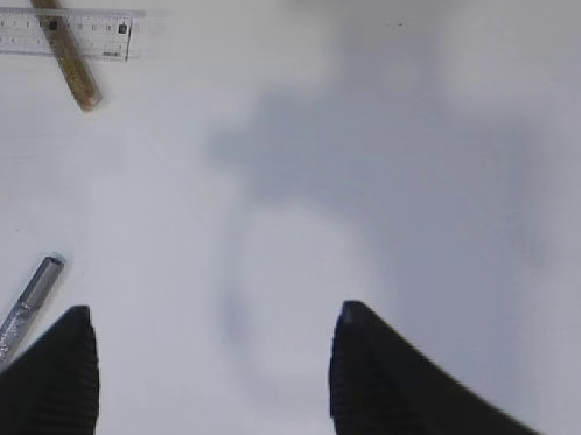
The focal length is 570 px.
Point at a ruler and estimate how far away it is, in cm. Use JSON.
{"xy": [105, 34], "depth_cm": 36.0}
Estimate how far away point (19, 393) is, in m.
0.08
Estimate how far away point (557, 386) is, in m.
0.29
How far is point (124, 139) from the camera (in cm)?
35.9
